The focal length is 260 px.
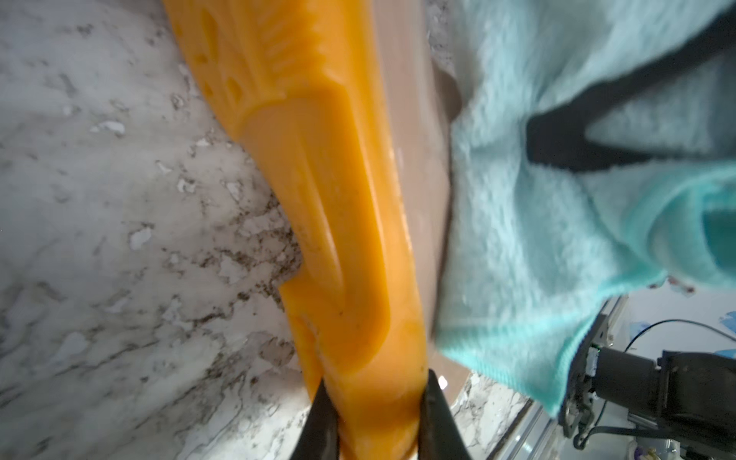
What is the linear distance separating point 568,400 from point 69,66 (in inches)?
17.96

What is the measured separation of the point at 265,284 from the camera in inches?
4.23

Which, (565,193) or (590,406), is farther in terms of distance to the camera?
(590,406)

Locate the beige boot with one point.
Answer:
(418, 179)

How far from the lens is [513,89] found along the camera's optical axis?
8.0 cm

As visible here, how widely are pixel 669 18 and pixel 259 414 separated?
17.4cm

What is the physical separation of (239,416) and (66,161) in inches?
3.89

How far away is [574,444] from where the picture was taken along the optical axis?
1.068ft

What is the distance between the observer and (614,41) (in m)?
0.065

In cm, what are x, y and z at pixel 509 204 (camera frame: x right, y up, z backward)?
(4.7, 1.0, -8.8)

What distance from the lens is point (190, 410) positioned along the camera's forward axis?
93 millimetres

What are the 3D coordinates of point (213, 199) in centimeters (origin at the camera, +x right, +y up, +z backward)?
(-5.9, 1.2, -9.6)

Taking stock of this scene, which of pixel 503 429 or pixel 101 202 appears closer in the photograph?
pixel 101 202

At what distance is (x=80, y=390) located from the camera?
3.02 inches

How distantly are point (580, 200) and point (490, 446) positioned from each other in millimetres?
234

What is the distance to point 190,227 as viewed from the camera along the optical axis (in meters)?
0.092

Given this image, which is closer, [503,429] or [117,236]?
[117,236]

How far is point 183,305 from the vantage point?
9.1cm
